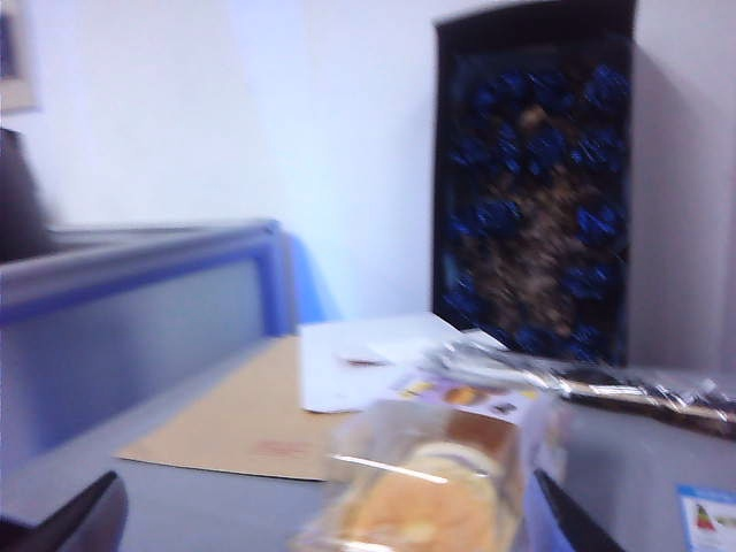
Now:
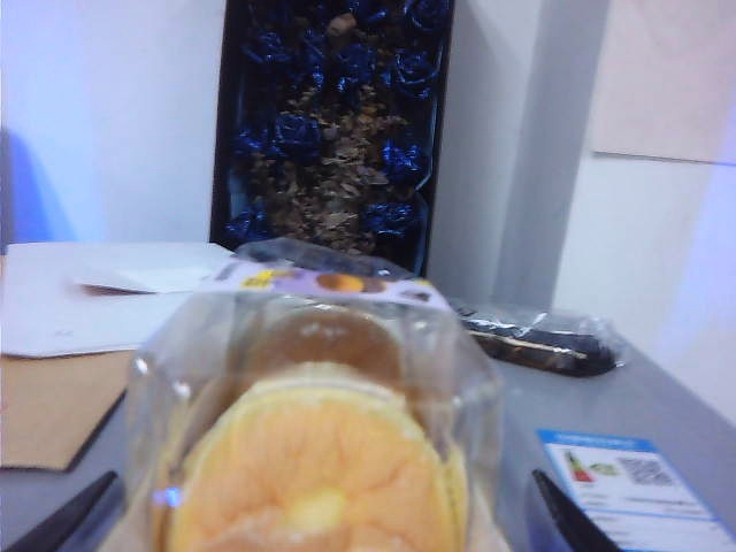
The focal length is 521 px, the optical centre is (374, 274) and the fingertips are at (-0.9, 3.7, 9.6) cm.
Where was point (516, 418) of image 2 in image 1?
[667, 475]
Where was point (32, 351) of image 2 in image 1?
[324, 408]
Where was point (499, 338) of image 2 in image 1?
[667, 407]
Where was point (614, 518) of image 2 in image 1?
out of view
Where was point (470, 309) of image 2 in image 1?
[639, 379]
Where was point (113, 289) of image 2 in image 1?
[366, 361]
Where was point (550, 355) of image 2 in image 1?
[713, 423]
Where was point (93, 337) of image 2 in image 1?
[358, 399]
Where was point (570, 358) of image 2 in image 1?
[731, 425]
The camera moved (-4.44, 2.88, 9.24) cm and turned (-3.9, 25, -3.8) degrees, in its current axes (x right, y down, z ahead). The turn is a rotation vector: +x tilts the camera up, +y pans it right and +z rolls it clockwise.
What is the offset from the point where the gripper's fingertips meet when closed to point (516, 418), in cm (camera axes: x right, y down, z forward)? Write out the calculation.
Same point in image 1: (667, 475)
Lens distortion: small
With the camera's turn undone = (667, 475) rotated by (3.9, -25, 3.8) degrees = (400, 423)
Parallax in x = 400 - 516 = -116 px
Pixels from centre = 400 - 374 = 26 px
Depth = (focal length * move right - pixels from centre * move ahead) / parallax = (521 * (-4.44) - 26 * 9.24) / (-116) = (-2313.24 - 240.24) / (-116) = -2553.48 / (-116) = 22.0 cm
Right of the camera = (x - centre x) * depth / focal length = (516 - 374) * 22.0 / 521 = 6.0 cm
Down from the camera = (y - centre y) * depth / focal length = (418 - 274) * 22.0 / 521 = 6.1 cm
From the fingertips = (right, down, depth) - fingertips = (6.0, 6.1, 22.0) - (-0.9, 3.7, 9.6) = (6.9, 2.4, 12.4) cm
Between the fingers? no
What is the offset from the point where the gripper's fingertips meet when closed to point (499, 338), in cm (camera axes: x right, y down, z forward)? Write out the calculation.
Same point in image 1: (667, 407)
Lens distortion: small
With the camera's turn undone = (667, 407) rotated by (3.9, -25, 3.8) degrees = (405, 365)
Parallax in x = 405 - 499 = -94 px
Pixels from centre = 405 - 374 = 31 px
Depth = (focal length * move right - pixels from centre * move ahead) / parallax = (521 * (-4.44) - 31 * 9.24) / (-94) = (-2313.24 - 286.44) / (-94) = -2599.68 / (-94) = 27.7 cm
Right of the camera = (x - centre x) * depth / focal length = (499 - 374) * 27.7 / 521 = 6.6 cm
Down from the camera = (y - centre y) * depth / focal length = (338 - 274) * 27.7 / 521 = 3.4 cm
From the fingertips = (right, down, depth) - fingertips = (6.6, 3.4, 27.7) - (-0.9, 3.7, 9.6) = (7.5, -0.3, 18.1) cm
Between the fingers? no
